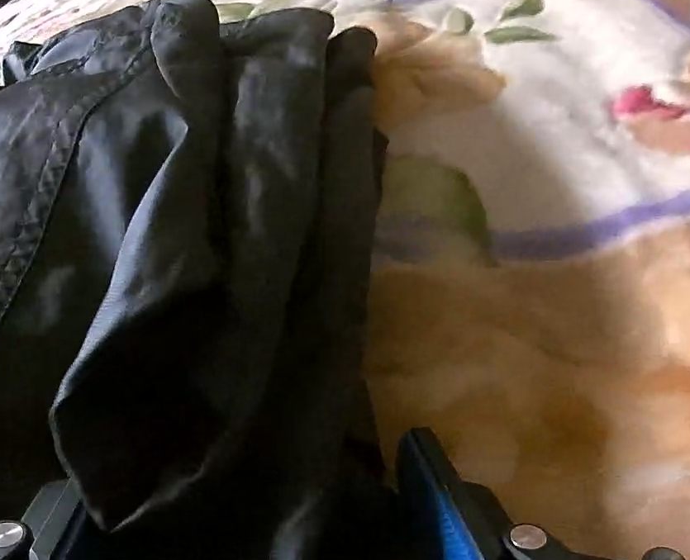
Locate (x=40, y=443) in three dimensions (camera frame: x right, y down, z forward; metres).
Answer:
(-0.067, 0.037, 0.095)

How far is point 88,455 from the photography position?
0.077 metres

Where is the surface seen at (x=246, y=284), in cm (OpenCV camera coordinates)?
(-2.0, 0.1, 10.2)

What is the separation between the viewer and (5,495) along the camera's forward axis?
9.2cm

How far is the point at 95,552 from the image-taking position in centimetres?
7.5

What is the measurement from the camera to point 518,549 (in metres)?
0.070

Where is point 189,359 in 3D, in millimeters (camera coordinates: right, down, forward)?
(-29, 15, 93)

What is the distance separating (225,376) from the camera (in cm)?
9.4

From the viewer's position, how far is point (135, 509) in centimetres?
7.9

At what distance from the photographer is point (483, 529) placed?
0.076 m

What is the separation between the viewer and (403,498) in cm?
10.1

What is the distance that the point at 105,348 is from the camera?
0.081 m
